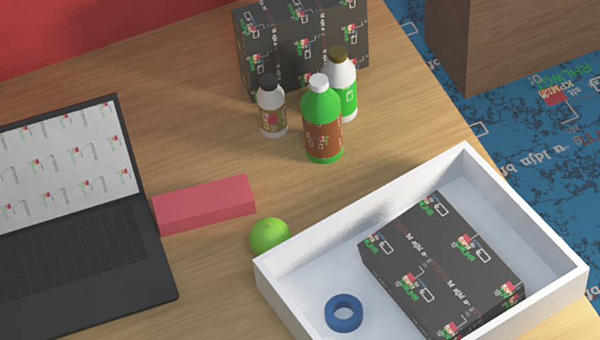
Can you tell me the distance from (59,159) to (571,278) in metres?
0.811

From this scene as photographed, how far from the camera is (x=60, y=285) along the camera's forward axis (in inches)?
78.30

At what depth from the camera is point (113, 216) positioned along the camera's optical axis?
2065mm

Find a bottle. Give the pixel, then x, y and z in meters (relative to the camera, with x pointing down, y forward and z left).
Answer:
(272,107), at (-0.103, 2.099, 0.046)

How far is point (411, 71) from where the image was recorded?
223.7 centimetres

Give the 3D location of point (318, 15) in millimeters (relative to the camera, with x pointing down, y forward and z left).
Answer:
(-255, 2110, -31)

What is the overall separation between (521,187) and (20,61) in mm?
1365

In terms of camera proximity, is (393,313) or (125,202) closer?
(393,313)

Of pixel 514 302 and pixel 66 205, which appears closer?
pixel 514 302

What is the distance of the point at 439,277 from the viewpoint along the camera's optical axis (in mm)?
1882

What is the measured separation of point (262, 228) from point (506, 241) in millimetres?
385

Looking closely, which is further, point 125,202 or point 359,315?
point 125,202

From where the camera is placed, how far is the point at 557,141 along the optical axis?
3.200m

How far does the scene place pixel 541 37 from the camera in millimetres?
3243

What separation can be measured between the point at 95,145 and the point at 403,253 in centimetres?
51.7

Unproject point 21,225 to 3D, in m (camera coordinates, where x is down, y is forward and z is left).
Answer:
(0.089, 2.050, 0.448)

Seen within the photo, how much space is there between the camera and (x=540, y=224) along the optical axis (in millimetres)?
1924

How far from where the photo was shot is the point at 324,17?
2.117 metres
